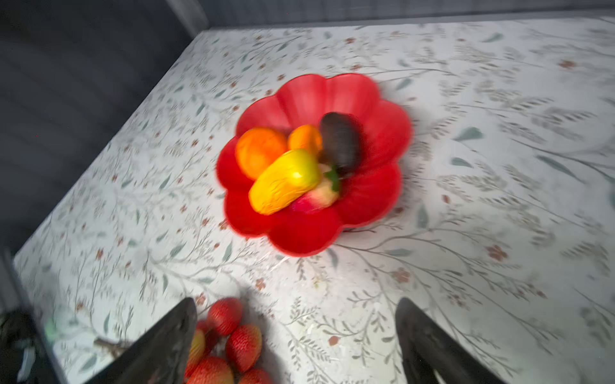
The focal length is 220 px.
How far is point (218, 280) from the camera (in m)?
0.291
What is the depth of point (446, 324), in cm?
19.9
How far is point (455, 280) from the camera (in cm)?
21.0
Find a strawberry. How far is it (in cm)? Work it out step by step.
Location: (244, 343)
Edge pixels: (232, 333), (258, 358)
Size in pixels = √((258 - 232)² + (358 - 333)²) = 36 px
Physical size ≈ 3.4 cm
Depth = focal length × physical size / size in pixels = 220 × 3.4 / 36 = 20.8 cm
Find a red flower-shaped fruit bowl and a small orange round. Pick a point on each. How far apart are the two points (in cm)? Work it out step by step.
Red flower-shaped fruit bowl: pixel (302, 234), depth ≈ 25.3 cm
Small orange round: pixel (261, 144), depth ≈ 27.6 cm
Offset across the image ≈ 11.4 cm
Depth offset = 27.6 - 25.3 = 2.3 cm
Straight-line distance = √(offset across the image² + depth offset²) = √(11.4² + 2.3²) = 11.6 cm
